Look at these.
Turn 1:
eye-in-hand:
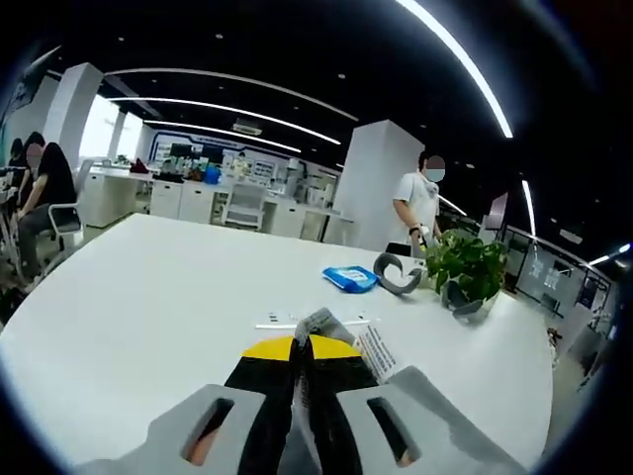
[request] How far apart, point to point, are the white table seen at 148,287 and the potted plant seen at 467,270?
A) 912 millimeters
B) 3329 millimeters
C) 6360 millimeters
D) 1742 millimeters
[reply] A)
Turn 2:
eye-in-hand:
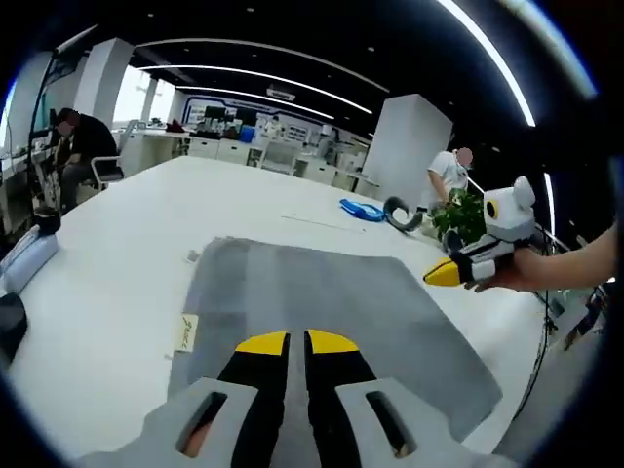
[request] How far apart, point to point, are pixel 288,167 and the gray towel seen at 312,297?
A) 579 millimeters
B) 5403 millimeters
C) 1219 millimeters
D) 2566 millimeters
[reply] D)
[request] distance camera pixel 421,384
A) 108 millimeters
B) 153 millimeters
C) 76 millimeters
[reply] B)
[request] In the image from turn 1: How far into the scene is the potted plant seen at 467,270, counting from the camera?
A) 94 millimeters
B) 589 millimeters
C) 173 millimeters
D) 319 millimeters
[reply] B)
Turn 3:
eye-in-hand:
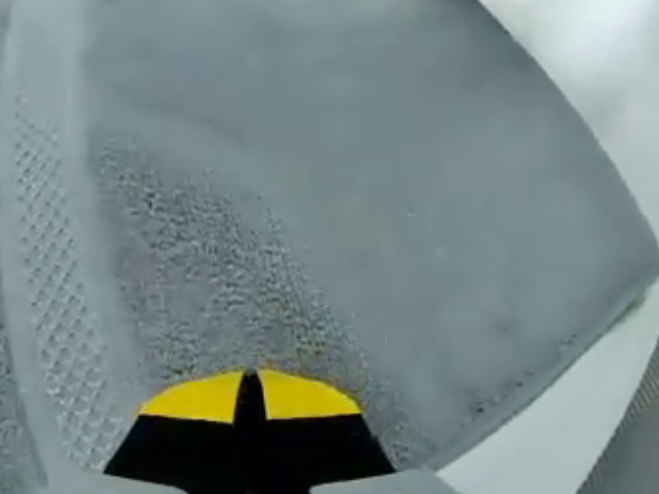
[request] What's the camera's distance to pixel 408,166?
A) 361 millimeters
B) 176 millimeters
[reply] B)
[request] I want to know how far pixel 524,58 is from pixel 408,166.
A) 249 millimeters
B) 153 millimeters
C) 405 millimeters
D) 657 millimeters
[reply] B)
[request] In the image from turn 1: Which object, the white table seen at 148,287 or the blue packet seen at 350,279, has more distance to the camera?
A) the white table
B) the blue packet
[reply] B)
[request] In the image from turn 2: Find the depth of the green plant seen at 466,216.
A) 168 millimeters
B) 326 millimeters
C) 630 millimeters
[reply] C)
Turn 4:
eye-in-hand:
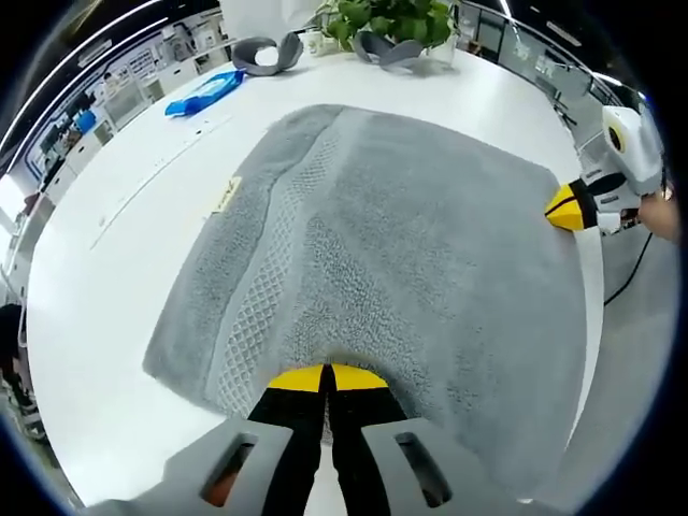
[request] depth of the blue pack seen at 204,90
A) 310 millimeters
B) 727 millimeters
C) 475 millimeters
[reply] A)
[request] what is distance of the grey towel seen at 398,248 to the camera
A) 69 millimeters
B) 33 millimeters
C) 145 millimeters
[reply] C)
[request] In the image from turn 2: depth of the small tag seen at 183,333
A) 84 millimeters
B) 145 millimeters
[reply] B)
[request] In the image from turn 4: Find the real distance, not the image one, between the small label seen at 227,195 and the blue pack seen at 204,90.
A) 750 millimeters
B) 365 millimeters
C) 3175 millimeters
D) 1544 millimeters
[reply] B)
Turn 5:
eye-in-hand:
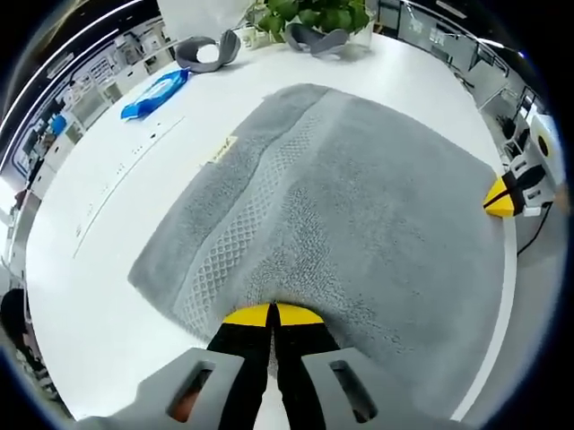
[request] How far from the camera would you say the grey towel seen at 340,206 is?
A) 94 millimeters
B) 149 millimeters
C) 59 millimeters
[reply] B)
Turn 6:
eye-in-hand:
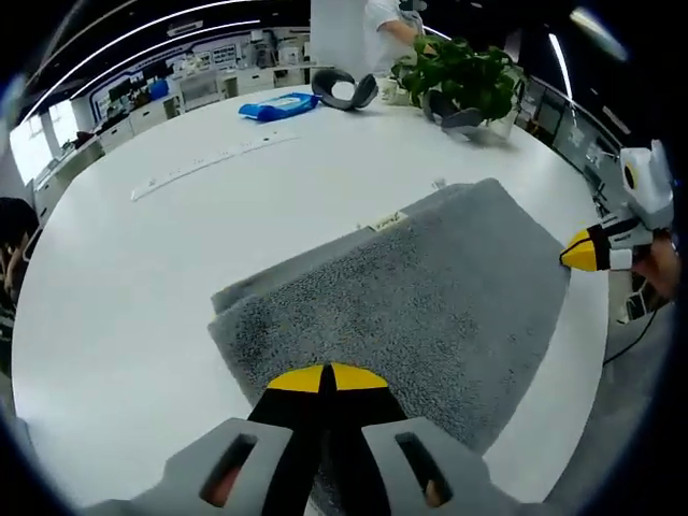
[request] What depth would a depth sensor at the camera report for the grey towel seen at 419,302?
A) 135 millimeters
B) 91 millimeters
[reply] A)
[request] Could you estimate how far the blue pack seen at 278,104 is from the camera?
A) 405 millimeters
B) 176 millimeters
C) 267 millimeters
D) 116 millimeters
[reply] A)
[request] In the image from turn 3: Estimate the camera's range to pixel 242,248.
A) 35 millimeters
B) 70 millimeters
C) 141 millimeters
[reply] C)
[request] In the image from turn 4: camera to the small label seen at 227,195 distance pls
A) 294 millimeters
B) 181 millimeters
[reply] B)
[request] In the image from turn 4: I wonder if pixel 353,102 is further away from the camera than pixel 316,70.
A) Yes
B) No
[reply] B)
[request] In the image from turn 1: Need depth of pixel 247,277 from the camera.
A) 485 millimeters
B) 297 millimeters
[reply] A)
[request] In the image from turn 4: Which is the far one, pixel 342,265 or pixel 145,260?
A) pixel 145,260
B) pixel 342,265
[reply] A)
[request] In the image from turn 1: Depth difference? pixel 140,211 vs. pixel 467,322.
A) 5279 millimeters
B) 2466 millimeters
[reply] B)
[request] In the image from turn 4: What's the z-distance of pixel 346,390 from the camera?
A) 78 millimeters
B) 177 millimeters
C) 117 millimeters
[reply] A)
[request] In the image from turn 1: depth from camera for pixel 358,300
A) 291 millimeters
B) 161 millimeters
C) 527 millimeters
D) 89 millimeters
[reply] C)
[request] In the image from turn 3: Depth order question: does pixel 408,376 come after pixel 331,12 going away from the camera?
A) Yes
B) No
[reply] B)
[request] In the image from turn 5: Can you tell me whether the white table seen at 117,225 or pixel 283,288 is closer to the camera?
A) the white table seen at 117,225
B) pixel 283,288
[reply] B)
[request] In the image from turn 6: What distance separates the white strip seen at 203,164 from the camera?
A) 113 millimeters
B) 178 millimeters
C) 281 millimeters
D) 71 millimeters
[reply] C)
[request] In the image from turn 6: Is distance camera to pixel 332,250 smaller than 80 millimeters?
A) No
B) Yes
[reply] A)
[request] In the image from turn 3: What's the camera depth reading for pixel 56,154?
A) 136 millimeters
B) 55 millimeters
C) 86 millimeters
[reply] A)
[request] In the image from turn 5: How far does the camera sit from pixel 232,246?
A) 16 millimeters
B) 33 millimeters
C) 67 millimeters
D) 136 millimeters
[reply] D)
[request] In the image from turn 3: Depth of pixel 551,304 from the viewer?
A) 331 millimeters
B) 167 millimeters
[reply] B)
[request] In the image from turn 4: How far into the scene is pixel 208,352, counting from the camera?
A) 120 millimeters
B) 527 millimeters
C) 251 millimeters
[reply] A)
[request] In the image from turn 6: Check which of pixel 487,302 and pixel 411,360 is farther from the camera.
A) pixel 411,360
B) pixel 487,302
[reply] B)
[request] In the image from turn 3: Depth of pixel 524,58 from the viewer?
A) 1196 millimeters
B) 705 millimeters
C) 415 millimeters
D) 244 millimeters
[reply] D)
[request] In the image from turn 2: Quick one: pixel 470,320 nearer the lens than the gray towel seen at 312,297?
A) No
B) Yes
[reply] A)
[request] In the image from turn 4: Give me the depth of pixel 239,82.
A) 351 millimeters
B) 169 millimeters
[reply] A)
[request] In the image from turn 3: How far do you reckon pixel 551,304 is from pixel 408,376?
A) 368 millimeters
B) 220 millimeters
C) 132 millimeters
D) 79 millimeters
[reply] D)
